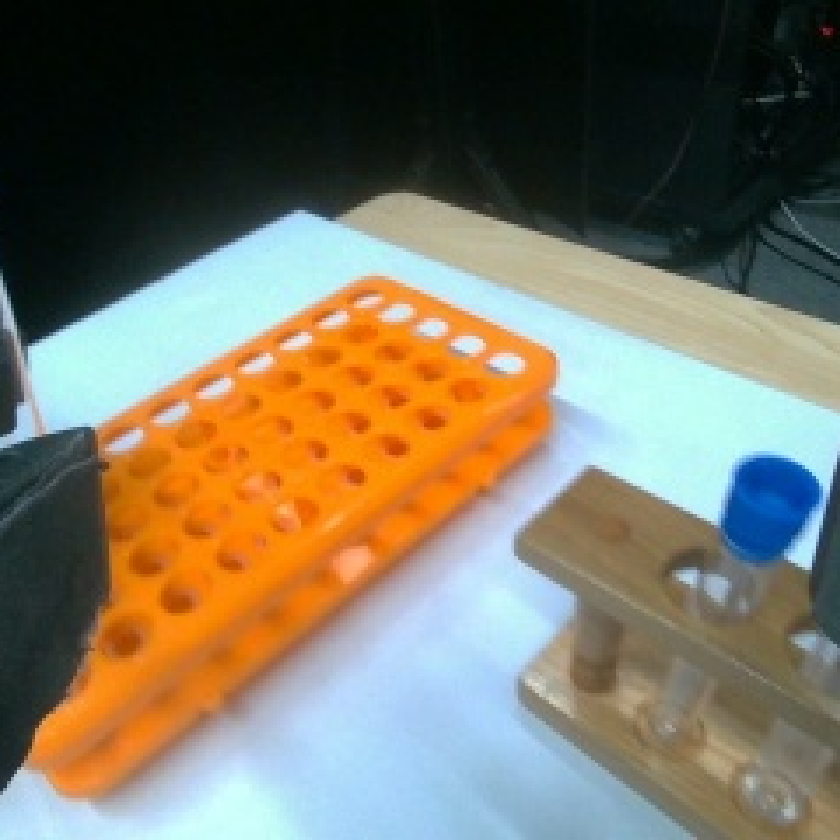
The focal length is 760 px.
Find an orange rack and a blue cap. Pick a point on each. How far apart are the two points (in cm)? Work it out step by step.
Orange rack: pixel (295, 463), depth: about 29.5 cm
Blue cap: pixel (775, 495), depth: about 15.2 cm
Difference across the image: about 11.2 cm
Depth difference = 29.5 - 15.2 = 14.3 cm
Total distance = sqrt(difference across the image^2 + depth difference^2) = sqrt(11.2^2 + 14.3^2) = 18.2 cm
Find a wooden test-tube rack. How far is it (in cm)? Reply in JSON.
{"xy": [610, 540], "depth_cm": 19.4}
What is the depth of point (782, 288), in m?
1.532
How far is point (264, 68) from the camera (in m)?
1.300
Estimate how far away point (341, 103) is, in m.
1.447
